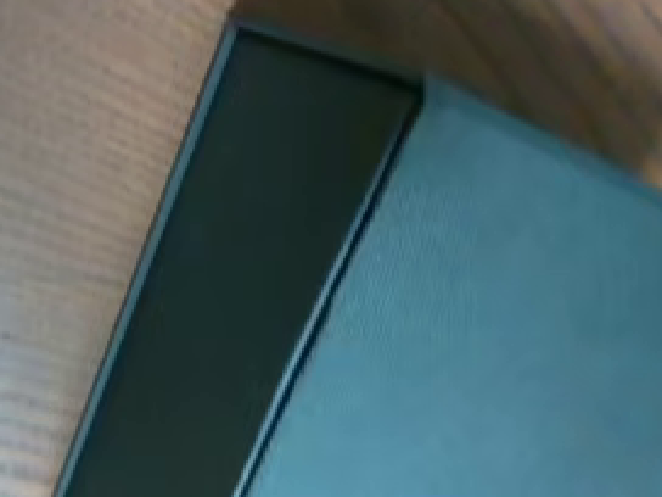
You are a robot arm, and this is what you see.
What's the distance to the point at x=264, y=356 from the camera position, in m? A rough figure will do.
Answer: 0.17 m from the camera.
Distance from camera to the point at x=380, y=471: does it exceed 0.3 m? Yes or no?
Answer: No
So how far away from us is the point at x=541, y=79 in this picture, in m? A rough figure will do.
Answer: Depth: 0.29 m.
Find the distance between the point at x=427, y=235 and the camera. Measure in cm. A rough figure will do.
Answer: 17 cm or so.
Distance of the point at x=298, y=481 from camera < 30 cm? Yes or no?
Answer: Yes
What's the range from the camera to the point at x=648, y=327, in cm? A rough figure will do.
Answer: Roughly 23 cm.
